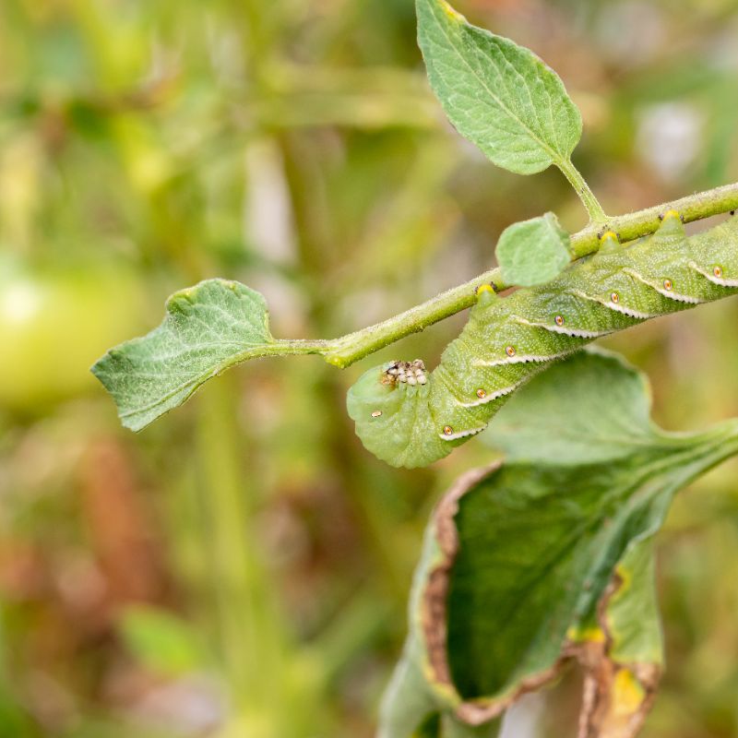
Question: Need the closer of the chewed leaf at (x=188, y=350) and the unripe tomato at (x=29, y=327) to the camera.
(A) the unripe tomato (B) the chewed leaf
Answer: B

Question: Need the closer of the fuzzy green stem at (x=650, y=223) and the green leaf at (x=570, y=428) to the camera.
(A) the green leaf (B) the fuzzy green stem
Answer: B

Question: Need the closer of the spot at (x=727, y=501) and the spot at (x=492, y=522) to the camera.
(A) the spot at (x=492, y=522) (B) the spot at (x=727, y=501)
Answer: A

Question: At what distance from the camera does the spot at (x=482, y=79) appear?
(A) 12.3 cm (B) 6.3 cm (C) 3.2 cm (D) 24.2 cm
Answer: D

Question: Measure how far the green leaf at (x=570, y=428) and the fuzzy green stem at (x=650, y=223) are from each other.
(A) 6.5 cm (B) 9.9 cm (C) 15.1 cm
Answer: A

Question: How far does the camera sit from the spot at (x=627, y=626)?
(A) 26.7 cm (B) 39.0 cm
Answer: A

